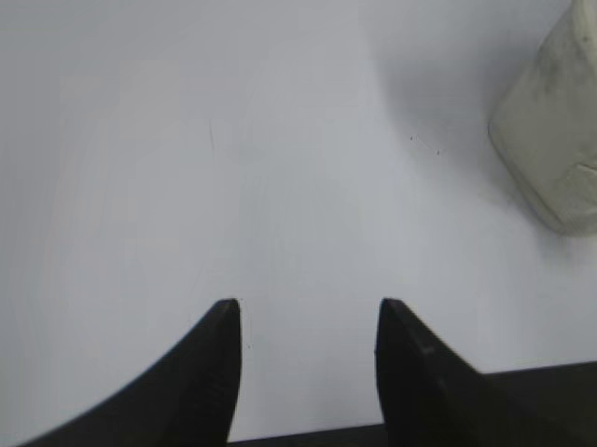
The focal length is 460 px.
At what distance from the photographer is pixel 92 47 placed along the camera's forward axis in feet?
1.594

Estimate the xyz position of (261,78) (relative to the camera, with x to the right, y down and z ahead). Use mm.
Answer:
(-38, -135, 477)

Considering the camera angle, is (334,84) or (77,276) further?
(334,84)

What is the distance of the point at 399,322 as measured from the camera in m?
0.102

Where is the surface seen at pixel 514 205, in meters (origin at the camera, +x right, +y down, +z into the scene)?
(0.195, -0.003, 0.417)

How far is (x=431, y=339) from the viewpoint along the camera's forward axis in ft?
0.312

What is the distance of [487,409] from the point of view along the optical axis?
0.072 meters

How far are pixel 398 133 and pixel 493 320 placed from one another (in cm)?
19.2

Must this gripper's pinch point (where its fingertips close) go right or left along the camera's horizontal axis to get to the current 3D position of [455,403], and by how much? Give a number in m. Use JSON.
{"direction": "right", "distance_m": 0.022}

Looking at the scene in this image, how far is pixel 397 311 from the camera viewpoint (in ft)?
0.357

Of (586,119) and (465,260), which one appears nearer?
(586,119)

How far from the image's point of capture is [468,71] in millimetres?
496

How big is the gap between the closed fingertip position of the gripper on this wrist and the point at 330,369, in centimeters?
23.8

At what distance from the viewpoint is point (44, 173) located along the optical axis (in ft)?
1.350

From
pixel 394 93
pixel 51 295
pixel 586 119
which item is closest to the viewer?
pixel 586 119

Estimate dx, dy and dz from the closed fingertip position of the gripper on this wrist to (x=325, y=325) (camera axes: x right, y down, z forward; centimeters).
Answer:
(1.8, 5.6, 23.7)

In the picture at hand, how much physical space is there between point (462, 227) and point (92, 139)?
347mm

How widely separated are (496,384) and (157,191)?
1.033 ft

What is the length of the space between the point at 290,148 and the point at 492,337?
0.777 ft

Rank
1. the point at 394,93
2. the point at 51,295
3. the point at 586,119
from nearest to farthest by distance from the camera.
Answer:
1. the point at 586,119
2. the point at 51,295
3. the point at 394,93

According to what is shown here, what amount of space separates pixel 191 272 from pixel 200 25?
28.9 cm

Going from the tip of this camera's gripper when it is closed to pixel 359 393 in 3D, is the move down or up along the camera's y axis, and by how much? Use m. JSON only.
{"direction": "down", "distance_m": 0.099}

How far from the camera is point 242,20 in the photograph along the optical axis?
0.517 meters

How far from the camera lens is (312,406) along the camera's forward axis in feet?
1.076

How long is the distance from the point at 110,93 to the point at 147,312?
231mm

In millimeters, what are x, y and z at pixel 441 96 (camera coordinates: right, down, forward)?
(148, -116, 477)

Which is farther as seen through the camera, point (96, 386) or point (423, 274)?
point (423, 274)
